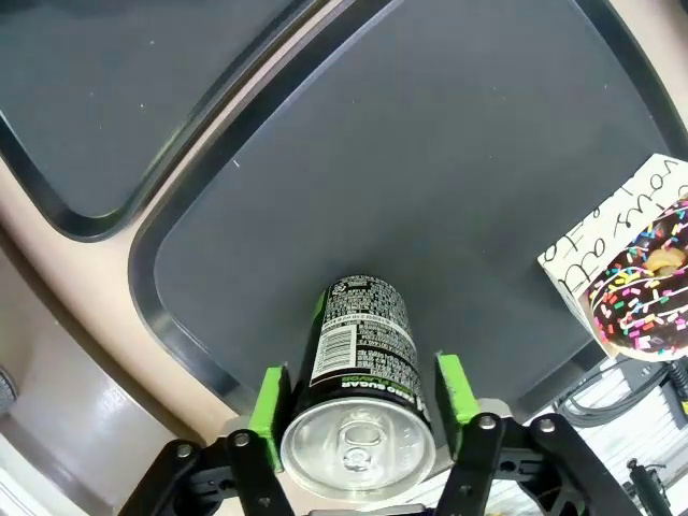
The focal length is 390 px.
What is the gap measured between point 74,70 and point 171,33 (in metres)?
0.08

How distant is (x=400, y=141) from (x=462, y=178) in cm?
3.8

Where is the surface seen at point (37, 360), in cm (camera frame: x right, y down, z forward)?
(-28.5, 9.0, 27.4)

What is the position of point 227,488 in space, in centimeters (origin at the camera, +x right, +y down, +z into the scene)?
(-3.3, 6.4, 9.4)

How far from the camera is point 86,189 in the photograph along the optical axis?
0.702 feet

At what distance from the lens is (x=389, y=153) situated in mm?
195

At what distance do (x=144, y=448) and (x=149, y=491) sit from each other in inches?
10.81

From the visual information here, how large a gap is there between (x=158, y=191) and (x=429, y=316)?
17.7 cm

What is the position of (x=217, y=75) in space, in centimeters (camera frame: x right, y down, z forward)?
(-6.8, -10.0, 18.5)

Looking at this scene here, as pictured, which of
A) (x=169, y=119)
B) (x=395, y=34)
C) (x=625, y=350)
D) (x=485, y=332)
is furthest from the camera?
(x=485, y=332)

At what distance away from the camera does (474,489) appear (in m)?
0.07

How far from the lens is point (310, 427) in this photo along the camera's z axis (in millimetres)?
111

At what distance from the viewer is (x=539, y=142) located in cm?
18.4

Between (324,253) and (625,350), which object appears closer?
(625,350)

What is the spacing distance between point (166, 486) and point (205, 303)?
163 millimetres

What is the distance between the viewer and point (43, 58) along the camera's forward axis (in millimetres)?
182

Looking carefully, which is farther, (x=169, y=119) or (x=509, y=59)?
(x=169, y=119)

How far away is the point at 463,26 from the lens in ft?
0.55

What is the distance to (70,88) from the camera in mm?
190

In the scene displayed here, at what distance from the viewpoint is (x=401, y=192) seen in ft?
0.66

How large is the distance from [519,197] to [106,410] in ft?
1.17

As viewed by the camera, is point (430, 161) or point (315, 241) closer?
point (430, 161)

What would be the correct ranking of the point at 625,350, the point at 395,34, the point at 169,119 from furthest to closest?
the point at 169,119
the point at 395,34
the point at 625,350
